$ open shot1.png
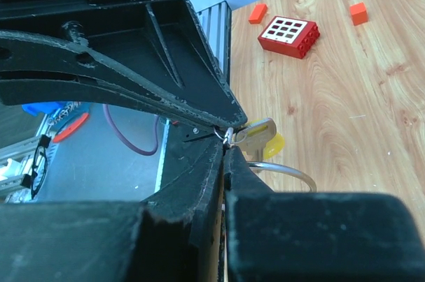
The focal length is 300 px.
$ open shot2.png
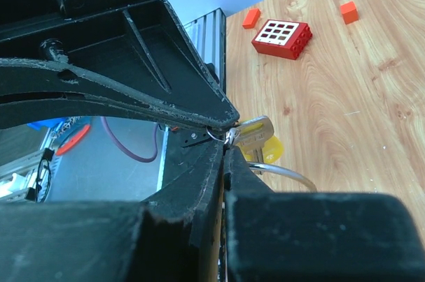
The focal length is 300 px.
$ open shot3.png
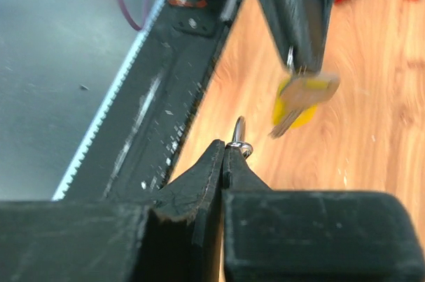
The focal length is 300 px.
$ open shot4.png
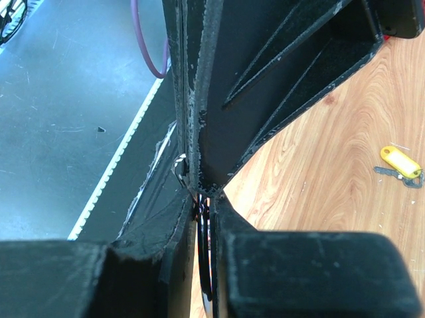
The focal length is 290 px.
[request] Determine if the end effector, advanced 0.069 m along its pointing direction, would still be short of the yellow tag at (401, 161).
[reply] Yes
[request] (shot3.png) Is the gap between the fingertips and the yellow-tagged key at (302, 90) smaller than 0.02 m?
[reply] No
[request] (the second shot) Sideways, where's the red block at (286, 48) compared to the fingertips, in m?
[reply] 0.092 m right
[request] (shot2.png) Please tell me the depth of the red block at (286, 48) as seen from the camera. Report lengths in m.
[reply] 0.539 m
